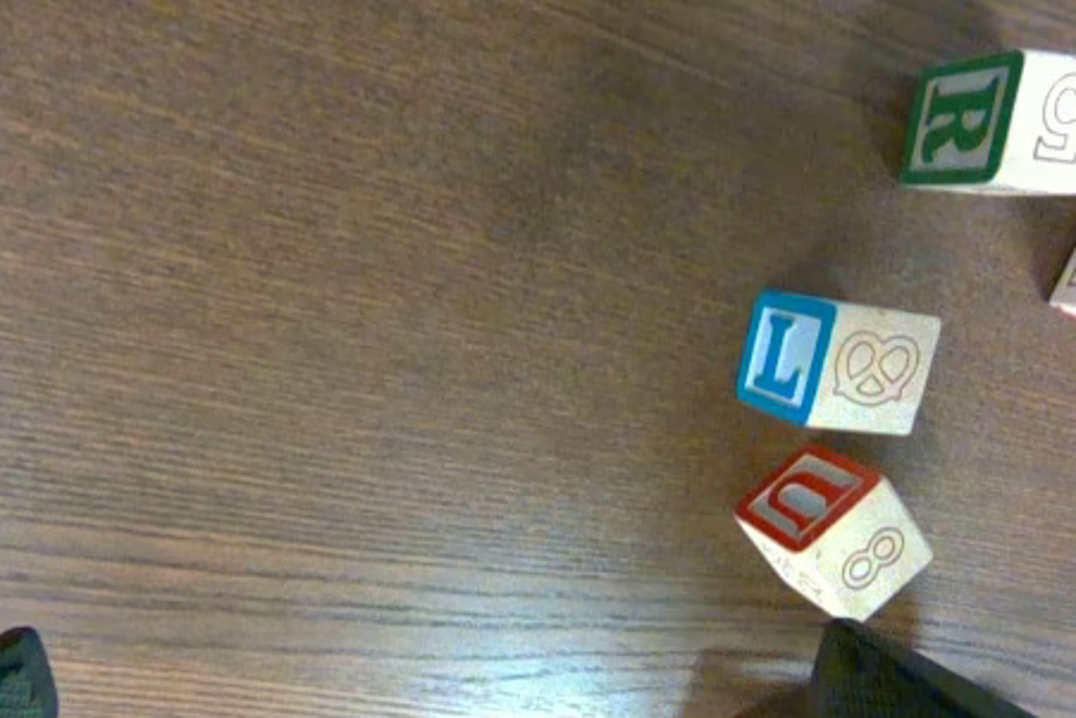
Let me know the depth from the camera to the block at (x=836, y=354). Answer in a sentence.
In this image, the depth of the block at (x=836, y=354) is roughly 18.0 centimetres.
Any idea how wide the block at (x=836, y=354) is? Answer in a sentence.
The true width of the block at (x=836, y=354) is 2.9 centimetres.
